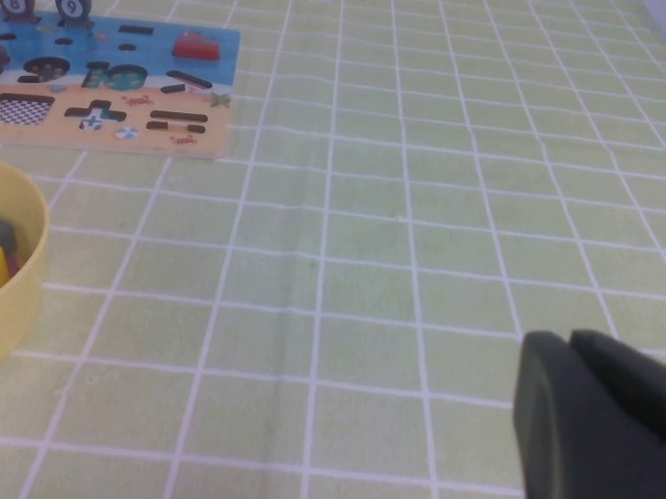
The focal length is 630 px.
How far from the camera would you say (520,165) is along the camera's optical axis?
39.9 cm

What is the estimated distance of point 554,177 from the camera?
393mm

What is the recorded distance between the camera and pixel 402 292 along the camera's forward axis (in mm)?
302

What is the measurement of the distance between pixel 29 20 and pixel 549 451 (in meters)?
0.486

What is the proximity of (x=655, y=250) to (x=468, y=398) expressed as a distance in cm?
16.3

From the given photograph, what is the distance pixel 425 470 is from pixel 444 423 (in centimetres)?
2.3

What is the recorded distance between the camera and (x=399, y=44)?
0.518 metres

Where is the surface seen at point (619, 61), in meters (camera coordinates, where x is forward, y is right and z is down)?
(0.538, 0.250, -0.166)

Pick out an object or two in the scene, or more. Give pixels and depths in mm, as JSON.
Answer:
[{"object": "yellow bowl", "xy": [19, 278], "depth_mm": 224}]

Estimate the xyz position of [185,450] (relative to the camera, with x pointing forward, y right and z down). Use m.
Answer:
(0.229, -0.050, 0.070)

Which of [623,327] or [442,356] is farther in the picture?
[623,327]

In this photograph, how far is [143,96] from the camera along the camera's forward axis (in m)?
0.405

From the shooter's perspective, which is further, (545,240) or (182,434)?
(545,240)

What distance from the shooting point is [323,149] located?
0.389 m

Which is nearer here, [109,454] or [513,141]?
[109,454]

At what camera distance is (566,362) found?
99 millimetres

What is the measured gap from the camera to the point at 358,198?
356 millimetres

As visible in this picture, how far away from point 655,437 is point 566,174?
1.136ft
